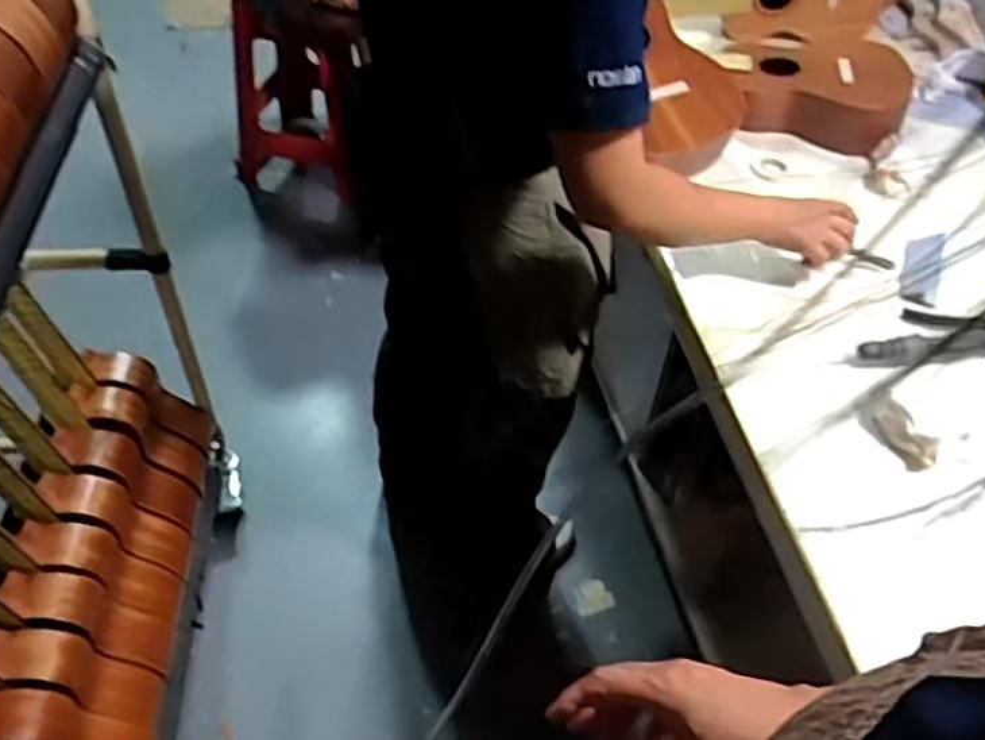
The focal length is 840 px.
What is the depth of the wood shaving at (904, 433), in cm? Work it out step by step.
Edges: (866, 405), (932, 467)
Physical size ≈ 8.7 cm
Size in the image = √((932 - 866)² + (467 - 405)²) = 91 px
Depth = focal length × physical size / size in the image = 840 × 8.7 / 91 = 80.3 cm
